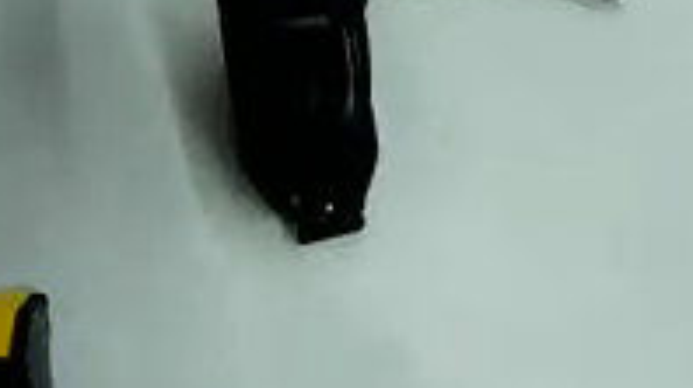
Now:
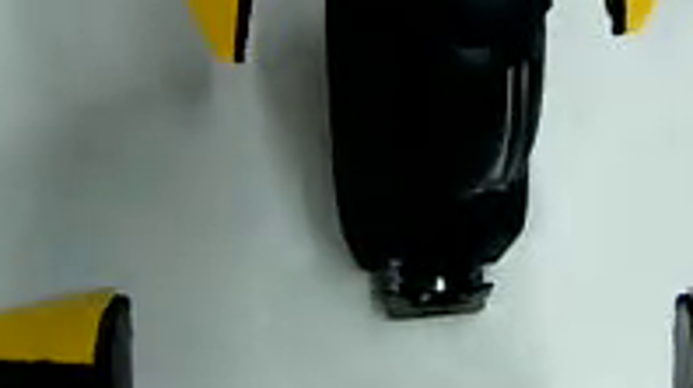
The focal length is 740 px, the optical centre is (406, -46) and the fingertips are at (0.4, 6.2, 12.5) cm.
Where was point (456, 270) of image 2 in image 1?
[341, 198]
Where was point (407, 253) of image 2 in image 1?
[300, 195]
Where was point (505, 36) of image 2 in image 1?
[338, 10]
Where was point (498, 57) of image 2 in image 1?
[335, 23]
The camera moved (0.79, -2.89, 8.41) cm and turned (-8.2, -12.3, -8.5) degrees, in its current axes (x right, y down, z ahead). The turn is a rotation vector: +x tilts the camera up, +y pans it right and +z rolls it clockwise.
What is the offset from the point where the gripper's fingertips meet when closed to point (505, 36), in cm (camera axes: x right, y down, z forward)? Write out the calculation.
Same point in image 1: (338, 10)
Lens distortion: small
Without the rotation = (338, 10) rotated by (8.2, 12.3, 8.5) degrees = (498, -95)
Parallax in y = -95 − 36 = -131 px
Pixels from centre = -95 − (-46) = -49 px
Depth = (focal length × move down − pixels from centre × move ahead) / parallax = (740 × (-2.89) − (-49) × 8.41) / (-131) = (-2138.6 − (-412.09)) / (-131) = -1726.51 / (-131) = 13.2 cm
Right of the camera = (x − centre x) × depth / focal length = (505 − 406) × 13.2 / 740 = 1.8 cm
Down from the camera = (y − centre y) × depth / focal length = (36 − (-46)) × 13.2 / 740 = 1.5 cm
Offset = (right, down, depth) − fingertips = (1.8, 1.5, 13.2) − (0.4, 6.2, 12.5) = (1.4, -4.7, 0.7) cm
Between the fingers? no
